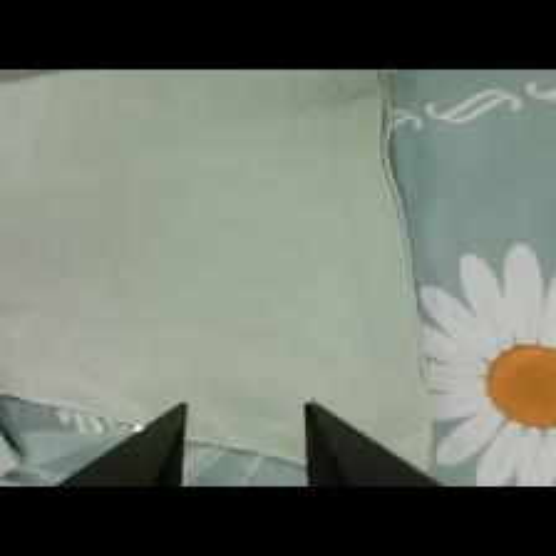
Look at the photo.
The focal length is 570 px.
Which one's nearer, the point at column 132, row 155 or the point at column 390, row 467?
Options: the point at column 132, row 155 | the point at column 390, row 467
the point at column 390, row 467
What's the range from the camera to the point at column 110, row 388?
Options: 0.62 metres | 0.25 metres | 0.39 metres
0.39 metres
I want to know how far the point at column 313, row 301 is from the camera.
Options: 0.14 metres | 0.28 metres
0.28 metres
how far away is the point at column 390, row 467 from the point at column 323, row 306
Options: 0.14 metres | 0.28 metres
0.14 metres
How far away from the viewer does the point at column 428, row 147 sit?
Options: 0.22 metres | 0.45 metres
0.22 metres
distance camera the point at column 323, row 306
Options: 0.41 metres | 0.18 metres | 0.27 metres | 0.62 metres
0.27 metres
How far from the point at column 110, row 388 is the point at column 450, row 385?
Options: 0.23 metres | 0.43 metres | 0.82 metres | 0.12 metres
0.23 metres
